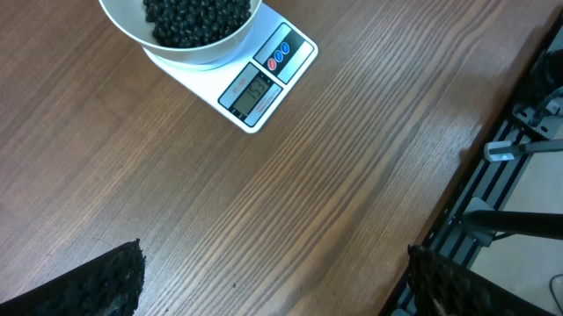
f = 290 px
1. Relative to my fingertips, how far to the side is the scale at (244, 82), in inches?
left by 1.9 inches
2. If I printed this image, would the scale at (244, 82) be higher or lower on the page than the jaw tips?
higher
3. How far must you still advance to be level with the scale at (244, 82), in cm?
roughly 29.1 centimeters
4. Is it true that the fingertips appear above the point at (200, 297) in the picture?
yes
